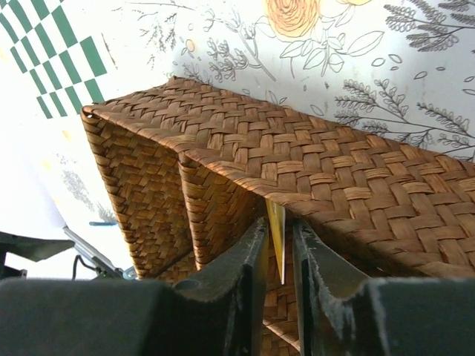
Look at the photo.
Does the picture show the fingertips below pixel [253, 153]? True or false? True.
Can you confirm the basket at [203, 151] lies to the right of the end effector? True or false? False.
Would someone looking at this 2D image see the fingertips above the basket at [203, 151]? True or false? False.
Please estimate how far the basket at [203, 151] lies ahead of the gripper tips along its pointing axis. About 2.8 cm.
